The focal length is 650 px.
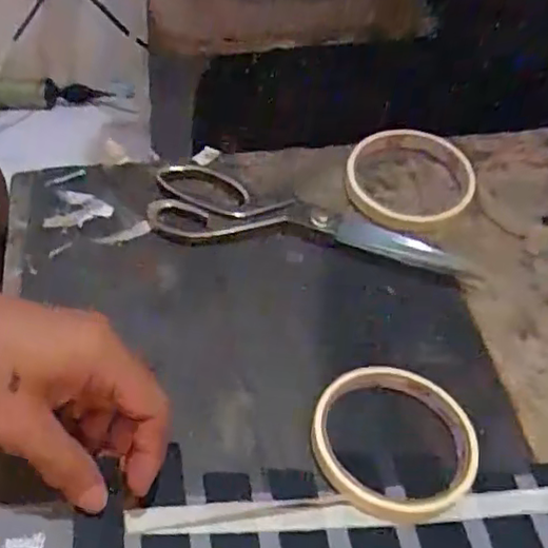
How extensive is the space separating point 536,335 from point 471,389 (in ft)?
0.224

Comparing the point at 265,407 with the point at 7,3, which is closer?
the point at 265,407

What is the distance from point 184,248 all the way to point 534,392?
0.235 meters

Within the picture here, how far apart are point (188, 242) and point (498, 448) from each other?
230 millimetres

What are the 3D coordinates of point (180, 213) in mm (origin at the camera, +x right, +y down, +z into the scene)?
(-69, -43, 467)

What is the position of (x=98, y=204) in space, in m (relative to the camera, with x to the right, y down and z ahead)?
(-0.129, -0.051, 0.466)

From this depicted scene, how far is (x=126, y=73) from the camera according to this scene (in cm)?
108.9

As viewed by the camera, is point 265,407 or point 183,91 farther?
point 183,91

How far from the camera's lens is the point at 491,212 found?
1.688 feet

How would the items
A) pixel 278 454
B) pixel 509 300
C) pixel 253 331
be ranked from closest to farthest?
pixel 278 454 < pixel 253 331 < pixel 509 300

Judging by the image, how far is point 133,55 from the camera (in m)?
1.042

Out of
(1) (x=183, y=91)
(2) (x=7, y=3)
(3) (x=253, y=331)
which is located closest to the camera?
(3) (x=253, y=331)

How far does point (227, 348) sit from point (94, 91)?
87.6cm

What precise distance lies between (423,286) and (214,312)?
13.9 cm

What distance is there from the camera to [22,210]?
1.491 ft

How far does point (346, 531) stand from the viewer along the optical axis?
1.134ft

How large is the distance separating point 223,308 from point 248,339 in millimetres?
30

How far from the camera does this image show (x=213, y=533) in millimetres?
329

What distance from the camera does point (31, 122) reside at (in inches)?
44.31

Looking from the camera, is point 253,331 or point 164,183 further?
point 164,183

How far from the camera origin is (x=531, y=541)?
1.179 ft

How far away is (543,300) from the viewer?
0.470m

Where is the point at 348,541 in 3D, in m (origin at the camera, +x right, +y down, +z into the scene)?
(0.036, 0.138, 0.342)
